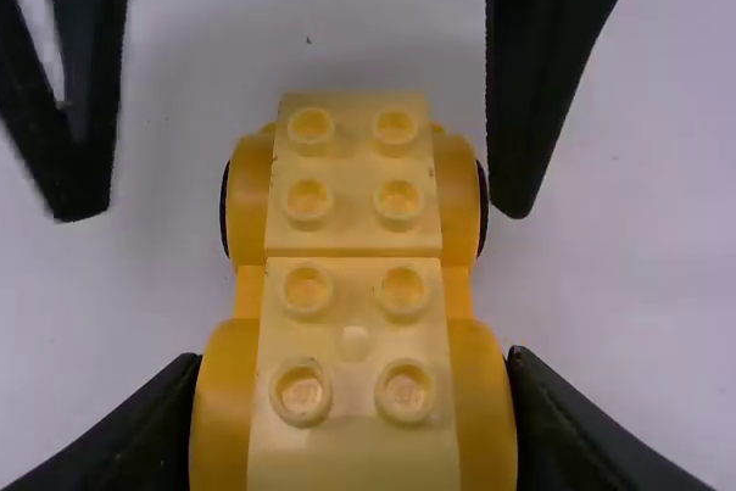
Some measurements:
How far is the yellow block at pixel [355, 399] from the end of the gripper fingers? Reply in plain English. The distance separating the yellow block at pixel [355, 399] from the fingertips is 20 mm.
